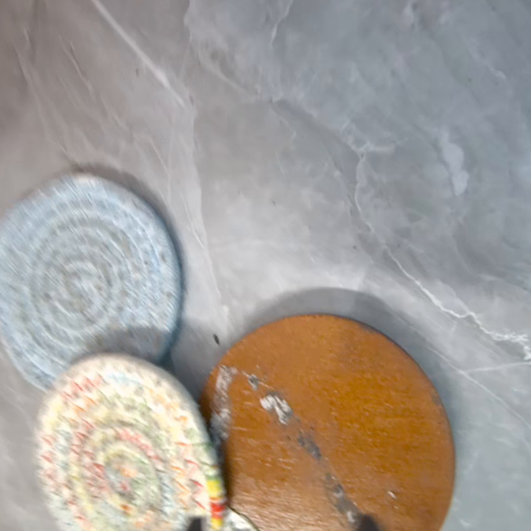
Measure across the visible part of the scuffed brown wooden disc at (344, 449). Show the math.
Real size ~ 9.6 cm
Edge pixels: (225, 475), (449, 428)
Apparent size = sqrt((449 - 225)**2 + (475 - 428)**2) = 229 px
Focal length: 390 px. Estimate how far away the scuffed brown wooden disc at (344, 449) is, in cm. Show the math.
Distance from the camera = focal length * real size / apparent size = 390 * 9.6 / 229 = 16.3 cm
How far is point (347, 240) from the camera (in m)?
0.169
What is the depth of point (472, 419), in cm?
15.9
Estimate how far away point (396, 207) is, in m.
0.164
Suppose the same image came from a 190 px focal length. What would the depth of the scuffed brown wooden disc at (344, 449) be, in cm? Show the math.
Distance from the camera = focal length * real size / apparent size = 190 * 9.6 / 229 = 8.0 cm
